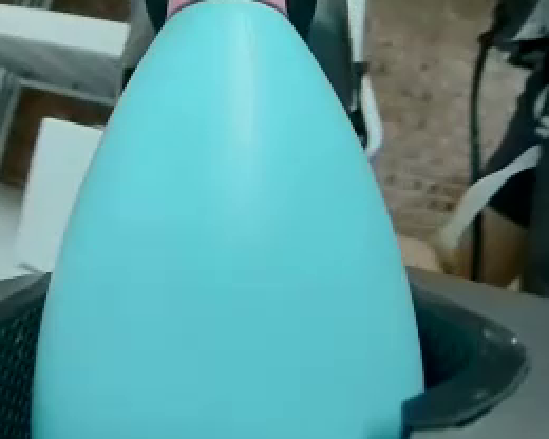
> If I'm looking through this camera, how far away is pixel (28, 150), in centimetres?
It's 96.8 centimetres away.
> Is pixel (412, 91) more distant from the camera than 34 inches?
Yes.
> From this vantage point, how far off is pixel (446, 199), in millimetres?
Somewhere near 1247 millimetres.
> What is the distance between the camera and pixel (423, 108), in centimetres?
Roughly 118.3 centimetres from the viewpoint.
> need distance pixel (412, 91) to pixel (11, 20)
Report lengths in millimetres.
I get 1299 millimetres.
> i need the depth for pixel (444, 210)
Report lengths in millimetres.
Depth: 1251 millimetres.
